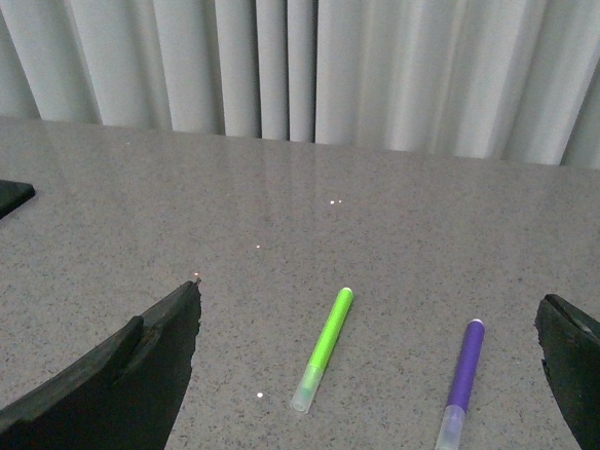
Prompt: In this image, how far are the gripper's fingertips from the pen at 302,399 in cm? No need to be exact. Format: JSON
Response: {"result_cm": 25}

